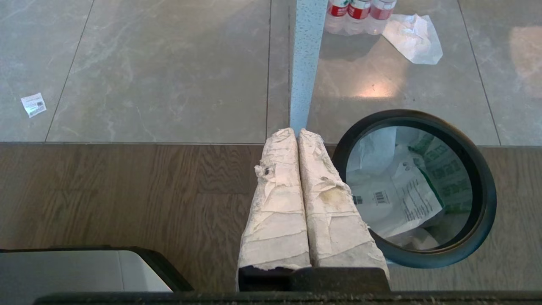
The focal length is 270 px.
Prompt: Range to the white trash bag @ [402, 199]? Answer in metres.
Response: Around 0.418 metres

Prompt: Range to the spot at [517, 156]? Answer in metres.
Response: Around 0.721 metres

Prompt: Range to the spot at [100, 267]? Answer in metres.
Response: Around 0.389 metres

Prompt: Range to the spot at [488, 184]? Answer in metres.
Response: Around 0.360 metres

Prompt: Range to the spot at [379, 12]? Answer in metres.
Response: Around 0.750 metres

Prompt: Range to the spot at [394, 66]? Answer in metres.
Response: Around 0.793 metres

